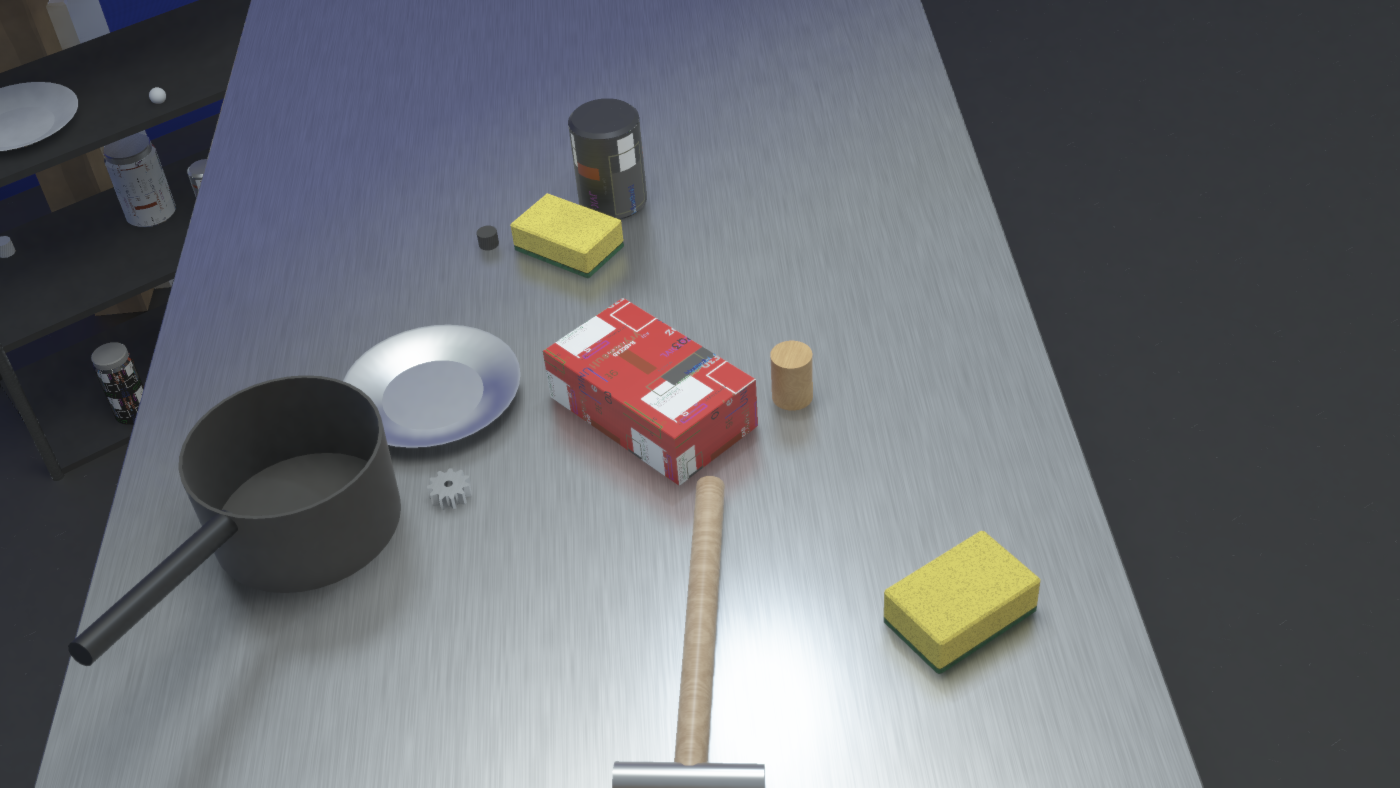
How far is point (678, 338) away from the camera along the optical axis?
1.435 meters

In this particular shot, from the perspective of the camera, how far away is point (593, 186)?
1.642 meters

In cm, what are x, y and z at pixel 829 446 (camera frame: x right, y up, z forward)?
(11.6, -4.7, 140.5)

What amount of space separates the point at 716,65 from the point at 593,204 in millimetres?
330

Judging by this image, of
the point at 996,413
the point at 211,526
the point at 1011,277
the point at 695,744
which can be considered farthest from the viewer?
the point at 1011,277

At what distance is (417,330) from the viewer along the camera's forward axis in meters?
1.531

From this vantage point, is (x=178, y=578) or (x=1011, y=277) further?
(x=1011, y=277)

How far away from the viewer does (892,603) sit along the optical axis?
1226 mm

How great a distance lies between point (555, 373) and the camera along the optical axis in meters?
1.440

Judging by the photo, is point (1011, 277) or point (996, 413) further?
point (1011, 277)

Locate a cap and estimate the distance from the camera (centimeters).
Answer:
(487, 238), 163.6 centimeters

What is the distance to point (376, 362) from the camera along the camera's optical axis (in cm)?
150.6

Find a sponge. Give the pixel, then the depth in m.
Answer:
(567, 235), 1.600 m

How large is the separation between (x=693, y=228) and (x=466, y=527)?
458 mm

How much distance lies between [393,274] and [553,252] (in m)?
0.171

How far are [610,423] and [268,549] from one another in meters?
0.319

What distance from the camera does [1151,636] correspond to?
2.366m

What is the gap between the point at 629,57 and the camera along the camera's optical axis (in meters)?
1.915

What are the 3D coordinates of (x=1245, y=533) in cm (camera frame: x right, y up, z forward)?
(87.2, -22.3, 250.3)
